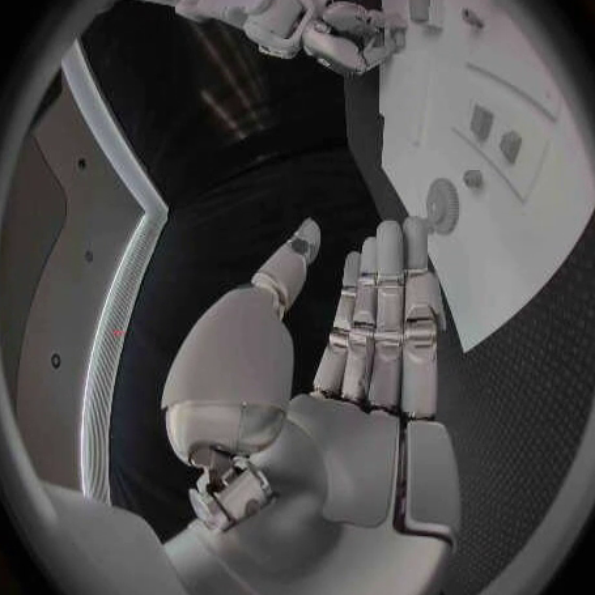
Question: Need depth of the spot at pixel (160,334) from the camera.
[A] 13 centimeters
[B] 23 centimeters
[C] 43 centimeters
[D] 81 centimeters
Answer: D

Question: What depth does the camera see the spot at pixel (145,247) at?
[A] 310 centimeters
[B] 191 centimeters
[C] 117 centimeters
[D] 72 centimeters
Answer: C

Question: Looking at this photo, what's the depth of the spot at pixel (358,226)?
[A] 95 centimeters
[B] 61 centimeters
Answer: B

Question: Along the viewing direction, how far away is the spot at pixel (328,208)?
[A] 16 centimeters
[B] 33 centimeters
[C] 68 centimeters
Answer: C

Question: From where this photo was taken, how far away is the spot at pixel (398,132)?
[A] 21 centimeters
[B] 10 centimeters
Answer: A

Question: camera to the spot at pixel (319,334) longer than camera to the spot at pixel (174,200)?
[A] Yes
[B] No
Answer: B

